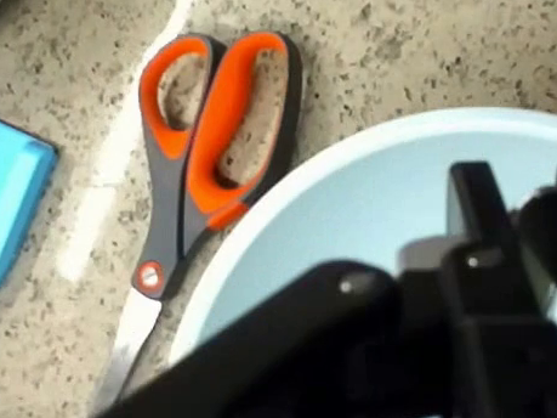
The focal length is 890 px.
Taking the spot at [549, 72] as the reference, how far behind it is the scissors at [206, 190] in depth (millimetres)? No need to be exact. Answer: 47
please estimate depth for the spot at [305, 106]
Measure in millimetres. No need to be exact. Answer: 351
What depth would a depth sensor at the camera report for the spot at [296, 102] (millimetres)? No need to be exact. Answer: 348
What's the range from the camera to the spot at [17, 113] (millimetres)? No need to be exact. Answer: 419
From where this photo was taken, how far away is the spot at [142, 205] (millimetres)? No need to be exact. Answer: 381
Measure the scissors at [206, 190] to the spot at [17, 113], straight line. Measure in millimetres. No need to be exact. Answer: 117
How far off is the spot at [549, 72] from the spot at [340, 100] (millimetres)? No need to be exact. Answer: 81
